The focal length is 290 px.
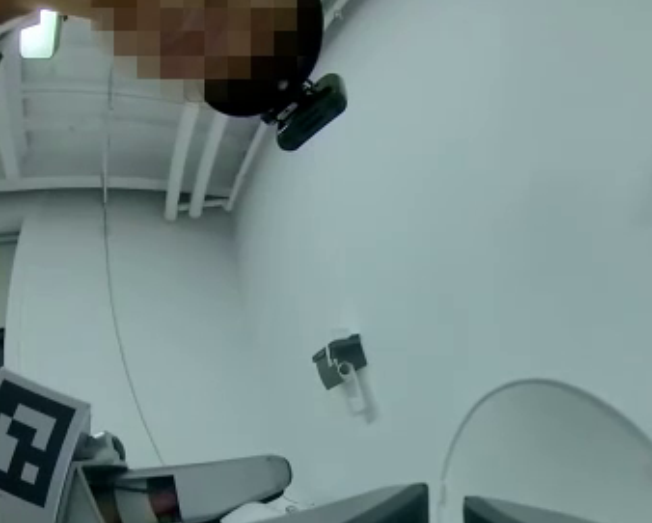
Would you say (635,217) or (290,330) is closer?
(635,217)

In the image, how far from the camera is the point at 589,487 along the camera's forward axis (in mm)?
136

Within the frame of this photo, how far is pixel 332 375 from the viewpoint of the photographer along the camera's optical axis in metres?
0.907

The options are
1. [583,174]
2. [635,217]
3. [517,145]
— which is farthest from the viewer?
[517,145]

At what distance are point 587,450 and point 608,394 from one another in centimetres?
28.3

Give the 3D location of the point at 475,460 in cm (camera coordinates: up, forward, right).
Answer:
(-23.7, 26.2, 16.7)

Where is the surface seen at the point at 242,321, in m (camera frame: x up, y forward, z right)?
(-0.364, 1.964, -0.551)

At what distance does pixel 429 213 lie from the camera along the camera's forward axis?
737 mm

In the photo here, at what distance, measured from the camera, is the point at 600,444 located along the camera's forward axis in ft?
0.477

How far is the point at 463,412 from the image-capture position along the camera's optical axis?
0.565 metres

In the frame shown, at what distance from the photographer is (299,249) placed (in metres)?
1.353

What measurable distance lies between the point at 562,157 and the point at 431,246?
367mm

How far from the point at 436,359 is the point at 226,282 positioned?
1.705m

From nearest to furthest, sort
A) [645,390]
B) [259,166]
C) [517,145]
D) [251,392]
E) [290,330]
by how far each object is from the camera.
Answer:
[645,390], [517,145], [290,330], [251,392], [259,166]

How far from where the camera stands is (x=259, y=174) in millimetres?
1927

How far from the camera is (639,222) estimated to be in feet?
1.031

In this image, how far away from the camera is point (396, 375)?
0.780 meters

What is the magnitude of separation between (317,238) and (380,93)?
1.876 feet

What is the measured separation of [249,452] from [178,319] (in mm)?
885

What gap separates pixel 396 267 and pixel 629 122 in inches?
25.45

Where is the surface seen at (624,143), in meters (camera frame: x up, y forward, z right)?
(0.261, 0.351, 0.486)

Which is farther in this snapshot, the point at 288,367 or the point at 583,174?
the point at 288,367

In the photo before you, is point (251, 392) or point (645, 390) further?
point (251, 392)
